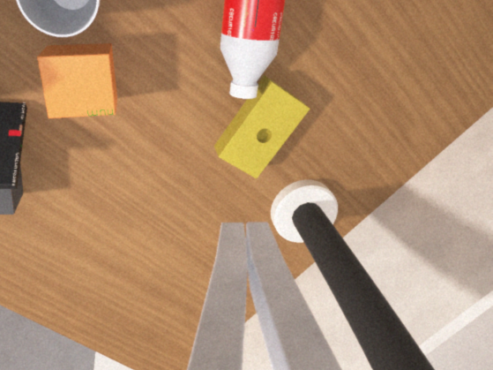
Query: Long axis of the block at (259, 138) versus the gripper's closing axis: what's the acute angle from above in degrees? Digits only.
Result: 55
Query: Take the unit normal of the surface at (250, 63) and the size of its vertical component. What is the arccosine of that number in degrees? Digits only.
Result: 30
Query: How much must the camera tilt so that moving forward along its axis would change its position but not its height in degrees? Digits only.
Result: 59
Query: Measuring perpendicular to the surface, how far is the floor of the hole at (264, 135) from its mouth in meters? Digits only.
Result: 0.012
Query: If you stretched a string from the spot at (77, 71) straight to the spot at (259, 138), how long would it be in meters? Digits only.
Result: 0.222
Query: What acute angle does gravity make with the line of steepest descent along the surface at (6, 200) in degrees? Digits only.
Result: 90
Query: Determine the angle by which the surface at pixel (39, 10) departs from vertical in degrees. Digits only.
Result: 6
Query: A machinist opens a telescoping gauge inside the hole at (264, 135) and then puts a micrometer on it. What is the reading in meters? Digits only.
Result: 0.018
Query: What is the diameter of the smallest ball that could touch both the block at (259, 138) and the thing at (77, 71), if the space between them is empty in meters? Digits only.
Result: 0.130
